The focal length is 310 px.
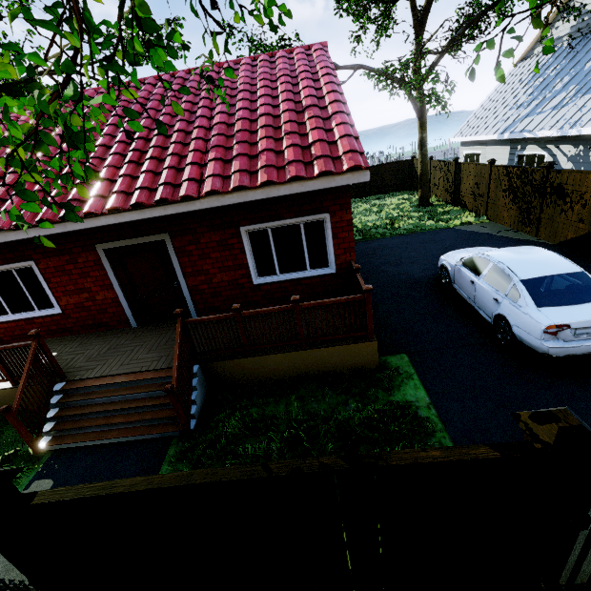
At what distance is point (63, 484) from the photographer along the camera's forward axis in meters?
4.96

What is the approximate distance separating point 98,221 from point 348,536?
6.77 m

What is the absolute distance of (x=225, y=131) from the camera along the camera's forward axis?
23.3 ft

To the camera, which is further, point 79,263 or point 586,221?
point 586,221

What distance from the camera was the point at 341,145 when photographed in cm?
609

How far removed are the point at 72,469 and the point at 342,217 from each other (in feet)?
22.6

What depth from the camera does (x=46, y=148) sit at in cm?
218

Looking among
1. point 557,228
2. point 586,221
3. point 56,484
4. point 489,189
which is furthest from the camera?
point 489,189

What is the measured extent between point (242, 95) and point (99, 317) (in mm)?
6783

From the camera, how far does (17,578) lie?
390 centimetres

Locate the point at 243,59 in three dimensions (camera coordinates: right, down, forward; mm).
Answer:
(-1585, -7254, 9435)

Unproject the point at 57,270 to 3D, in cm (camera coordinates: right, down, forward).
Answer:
(-569, -61, 738)

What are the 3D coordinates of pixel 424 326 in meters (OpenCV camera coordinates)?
(3.06, 0.73, 7.17)

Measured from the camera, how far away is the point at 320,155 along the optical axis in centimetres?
597

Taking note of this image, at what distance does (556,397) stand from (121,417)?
7549 millimetres

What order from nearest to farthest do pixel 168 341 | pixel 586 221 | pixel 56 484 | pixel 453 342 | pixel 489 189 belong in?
pixel 56 484 < pixel 453 342 < pixel 168 341 < pixel 586 221 < pixel 489 189

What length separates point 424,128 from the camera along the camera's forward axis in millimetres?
15810

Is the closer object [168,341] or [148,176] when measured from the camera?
[148,176]

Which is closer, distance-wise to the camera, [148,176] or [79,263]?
[148,176]

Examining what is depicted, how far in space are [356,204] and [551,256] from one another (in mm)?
16117

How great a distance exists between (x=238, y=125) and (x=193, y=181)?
2.02 m

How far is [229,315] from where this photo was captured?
564cm

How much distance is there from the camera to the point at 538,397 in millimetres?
4941
